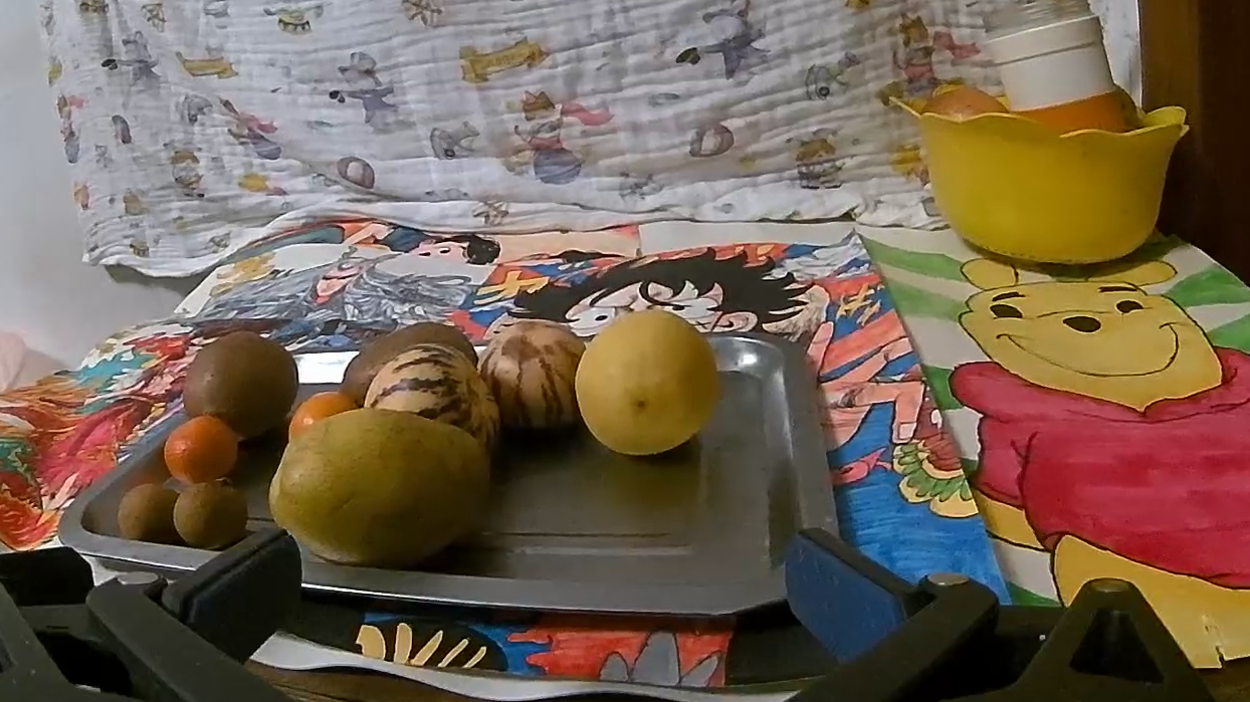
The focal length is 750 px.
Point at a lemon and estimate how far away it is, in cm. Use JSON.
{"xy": [648, 375], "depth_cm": 27.3}
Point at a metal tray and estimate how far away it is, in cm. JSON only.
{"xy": [587, 529], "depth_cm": 25.6}
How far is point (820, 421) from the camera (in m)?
0.270
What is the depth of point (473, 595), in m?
0.209
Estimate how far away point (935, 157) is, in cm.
43.5
